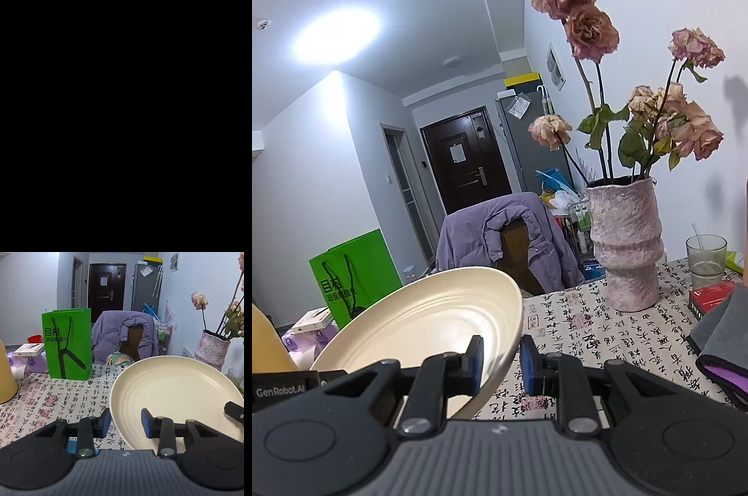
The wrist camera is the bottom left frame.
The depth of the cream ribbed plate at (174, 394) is 20.3 cm.
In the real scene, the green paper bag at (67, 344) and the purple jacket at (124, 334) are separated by 75.3 cm, point to point.
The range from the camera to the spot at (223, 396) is 18.3 cm.
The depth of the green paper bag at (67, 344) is 46.7 cm.
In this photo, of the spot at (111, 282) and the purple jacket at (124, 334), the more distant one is the spot at (111, 282).
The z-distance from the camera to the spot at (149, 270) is 231.3 cm.
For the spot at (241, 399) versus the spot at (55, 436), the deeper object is the spot at (241, 399).
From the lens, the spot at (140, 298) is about 268.3 cm away.
